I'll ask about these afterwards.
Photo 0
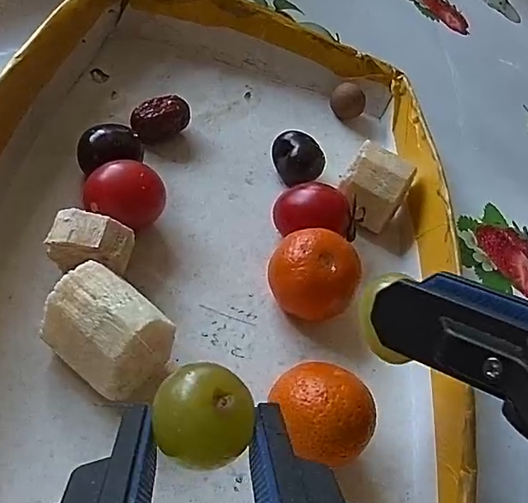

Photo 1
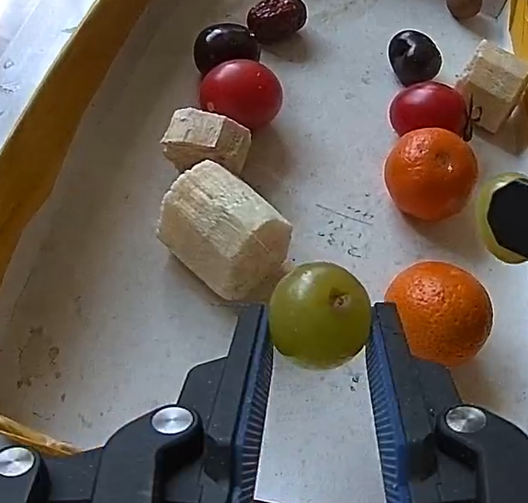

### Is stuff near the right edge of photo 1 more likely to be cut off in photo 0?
no

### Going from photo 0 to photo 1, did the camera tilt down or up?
down

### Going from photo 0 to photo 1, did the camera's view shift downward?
yes

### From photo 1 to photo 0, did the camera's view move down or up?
up

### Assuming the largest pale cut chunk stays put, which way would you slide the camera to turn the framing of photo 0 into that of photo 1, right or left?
left

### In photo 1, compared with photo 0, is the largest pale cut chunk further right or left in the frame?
right

